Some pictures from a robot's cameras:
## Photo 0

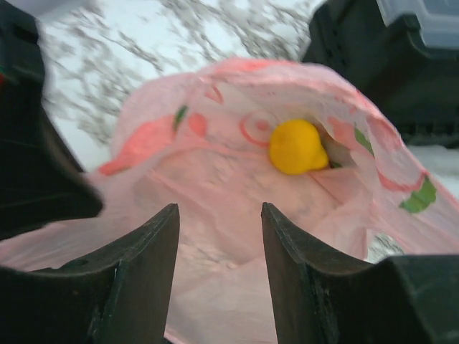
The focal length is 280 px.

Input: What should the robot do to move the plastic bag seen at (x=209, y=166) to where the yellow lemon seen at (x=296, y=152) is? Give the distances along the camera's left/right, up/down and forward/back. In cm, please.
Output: right by 12, up by 2 and back by 3
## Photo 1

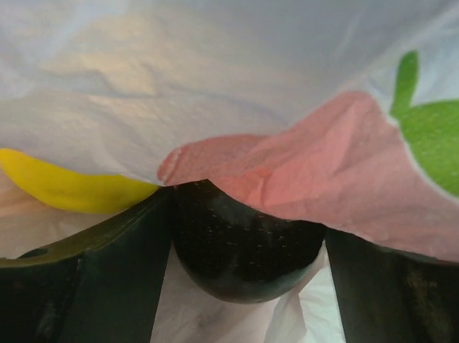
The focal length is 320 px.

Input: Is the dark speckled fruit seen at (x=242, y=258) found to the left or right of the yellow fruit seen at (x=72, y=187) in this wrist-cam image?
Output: right
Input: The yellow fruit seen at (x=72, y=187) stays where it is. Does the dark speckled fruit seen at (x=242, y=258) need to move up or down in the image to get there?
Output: up
